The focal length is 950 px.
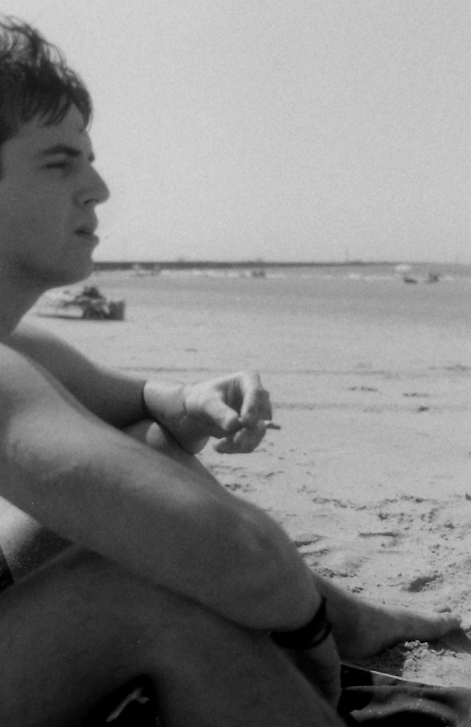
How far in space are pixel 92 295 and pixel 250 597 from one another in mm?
14102

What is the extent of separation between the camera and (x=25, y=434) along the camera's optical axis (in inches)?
59.6

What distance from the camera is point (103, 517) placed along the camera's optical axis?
4.95 ft

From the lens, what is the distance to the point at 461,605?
121 inches

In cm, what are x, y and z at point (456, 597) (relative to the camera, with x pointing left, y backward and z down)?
(-72, -313, 77)

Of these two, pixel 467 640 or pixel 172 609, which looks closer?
pixel 172 609

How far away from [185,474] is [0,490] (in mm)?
309

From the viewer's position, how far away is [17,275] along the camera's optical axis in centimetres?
207

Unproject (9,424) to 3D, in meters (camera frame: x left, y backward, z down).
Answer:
(0.37, -1.53, 0.10)

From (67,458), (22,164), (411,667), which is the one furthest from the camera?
(411,667)

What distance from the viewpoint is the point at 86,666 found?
5.24 ft

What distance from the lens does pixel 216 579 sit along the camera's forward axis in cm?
153

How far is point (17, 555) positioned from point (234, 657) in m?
1.01

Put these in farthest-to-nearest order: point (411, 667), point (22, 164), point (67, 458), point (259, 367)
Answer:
1. point (259, 367)
2. point (411, 667)
3. point (22, 164)
4. point (67, 458)

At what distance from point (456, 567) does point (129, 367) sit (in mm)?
6236

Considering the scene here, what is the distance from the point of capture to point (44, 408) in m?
1.54

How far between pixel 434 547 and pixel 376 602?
2.37 feet

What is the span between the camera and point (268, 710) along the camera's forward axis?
5.16ft

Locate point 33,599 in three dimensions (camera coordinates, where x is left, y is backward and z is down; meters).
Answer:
(0.34, -1.60, 0.40)

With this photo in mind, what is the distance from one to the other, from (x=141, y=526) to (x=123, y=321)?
1414 centimetres

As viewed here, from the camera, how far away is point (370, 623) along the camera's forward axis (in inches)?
105

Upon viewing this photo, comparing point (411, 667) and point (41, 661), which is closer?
point (41, 661)
